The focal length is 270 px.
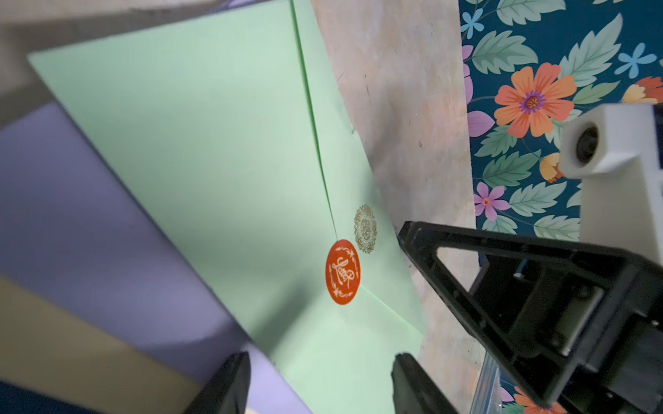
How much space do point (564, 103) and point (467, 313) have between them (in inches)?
14.52

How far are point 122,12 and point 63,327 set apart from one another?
3.20 inches

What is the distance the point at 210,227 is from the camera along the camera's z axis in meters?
0.092

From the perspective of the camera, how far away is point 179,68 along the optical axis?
8.4cm

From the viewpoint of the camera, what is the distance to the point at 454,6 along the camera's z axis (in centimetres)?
32.3

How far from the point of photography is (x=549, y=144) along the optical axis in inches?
15.17

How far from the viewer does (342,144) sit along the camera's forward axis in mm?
150

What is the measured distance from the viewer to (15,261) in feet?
0.196

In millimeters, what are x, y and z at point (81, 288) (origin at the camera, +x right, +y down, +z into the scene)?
(-66, 20, 68)

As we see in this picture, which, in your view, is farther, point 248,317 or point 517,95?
point 517,95

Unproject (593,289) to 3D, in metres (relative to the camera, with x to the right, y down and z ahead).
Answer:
(0.104, 0.031, 0.107)

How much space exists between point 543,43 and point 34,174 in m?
0.490

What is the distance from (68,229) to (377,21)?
200 mm

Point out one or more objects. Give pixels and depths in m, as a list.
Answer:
- red seal sticker [342,272]: 0.148 m
- light green envelope [202,160]: 0.089 m

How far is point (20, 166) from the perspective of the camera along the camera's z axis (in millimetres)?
60

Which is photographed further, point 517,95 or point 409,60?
point 517,95

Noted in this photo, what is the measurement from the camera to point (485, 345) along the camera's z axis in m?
0.129

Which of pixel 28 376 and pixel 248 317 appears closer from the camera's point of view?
pixel 28 376
